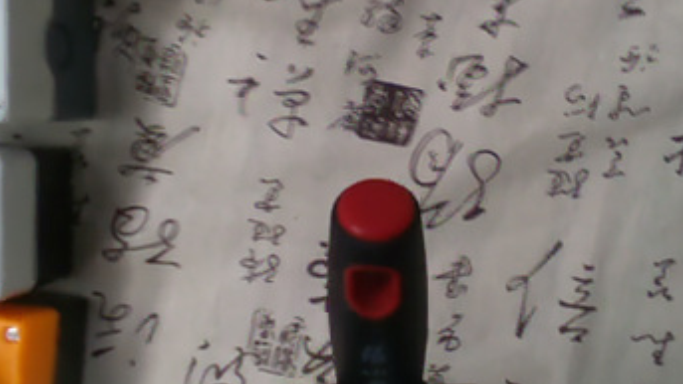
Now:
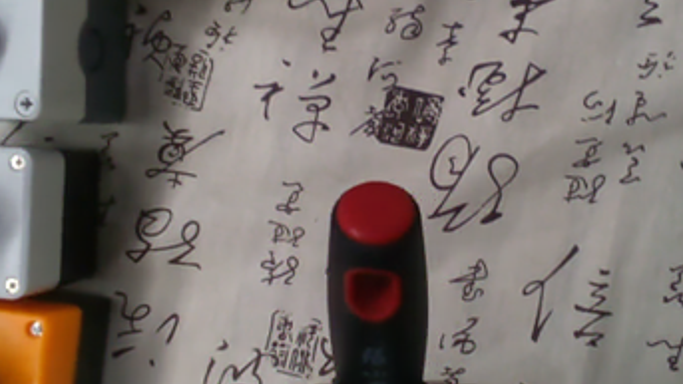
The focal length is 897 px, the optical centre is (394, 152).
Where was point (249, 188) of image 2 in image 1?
[226, 185]
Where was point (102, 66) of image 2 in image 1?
[71, 63]
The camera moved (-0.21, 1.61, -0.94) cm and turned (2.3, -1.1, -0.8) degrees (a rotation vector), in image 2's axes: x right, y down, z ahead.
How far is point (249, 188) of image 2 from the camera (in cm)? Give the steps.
Match in image 1: (226, 185)
Lens distortion: small
With the camera's turn undone = (226, 185) rotated by (-2.3, 1.1, 0.8) degrees = (243, 219)
Disparity in y = 219 - 188 = 31 px
Pixels from centre = 219 - 152 = 67 px
Depth = (focal length · move down - pixels from centre · move ahead) / disparity = (897 · 1.61 - 67 · (-0.94)) / 31 = (1444.17 - (-62.98)) / 31 = 1507.15 / 31 = 48.6 cm
